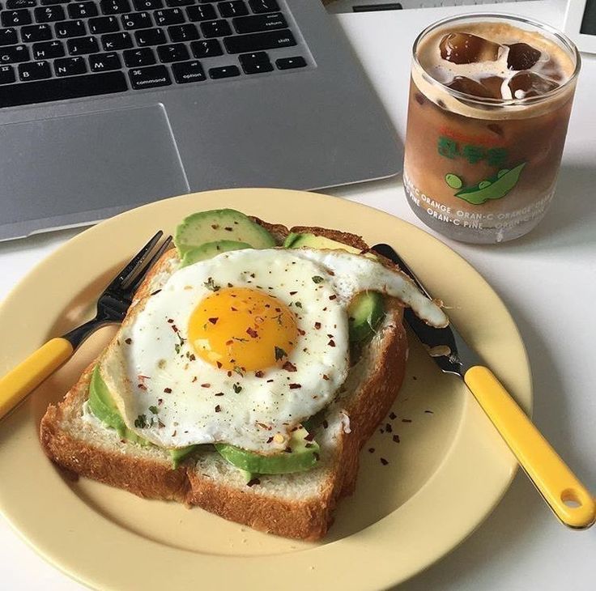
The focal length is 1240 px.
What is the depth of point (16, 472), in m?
0.44
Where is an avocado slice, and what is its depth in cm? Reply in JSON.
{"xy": [277, 461], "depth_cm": 43.1}
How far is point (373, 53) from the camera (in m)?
0.66
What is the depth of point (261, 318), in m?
0.46
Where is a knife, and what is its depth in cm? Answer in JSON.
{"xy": [504, 414], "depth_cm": 44.6}
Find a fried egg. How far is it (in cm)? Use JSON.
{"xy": [244, 346], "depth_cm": 45.2}
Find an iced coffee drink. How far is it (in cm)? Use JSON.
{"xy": [487, 125], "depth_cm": 49.1}
